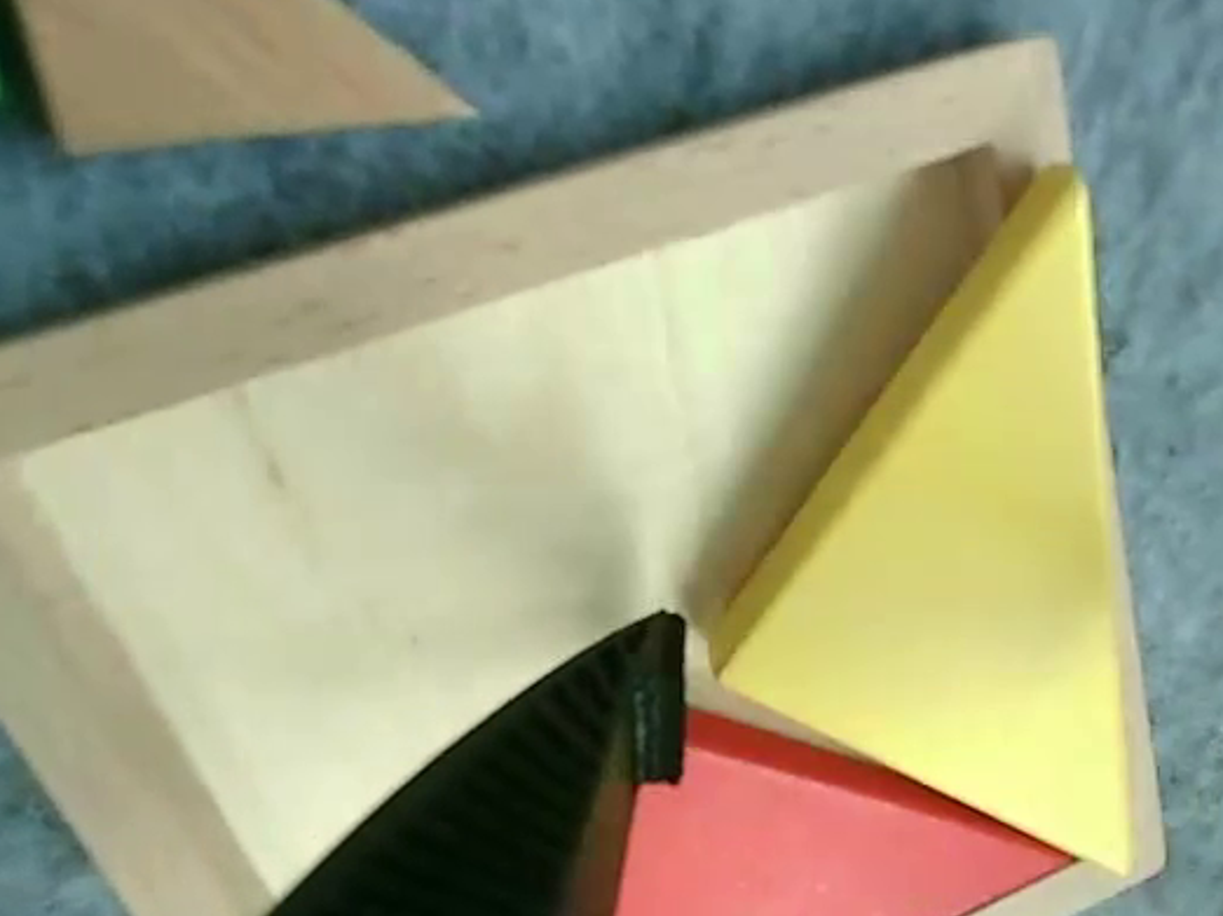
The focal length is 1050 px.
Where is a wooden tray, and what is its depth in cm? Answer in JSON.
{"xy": [322, 495], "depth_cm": 10.8}
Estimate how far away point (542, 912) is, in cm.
8.2
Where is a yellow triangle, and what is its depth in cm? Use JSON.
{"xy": [931, 617], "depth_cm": 12.7}
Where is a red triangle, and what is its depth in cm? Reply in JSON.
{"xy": [795, 858], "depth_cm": 13.8}
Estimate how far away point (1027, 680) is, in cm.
13.5
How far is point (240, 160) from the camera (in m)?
0.099
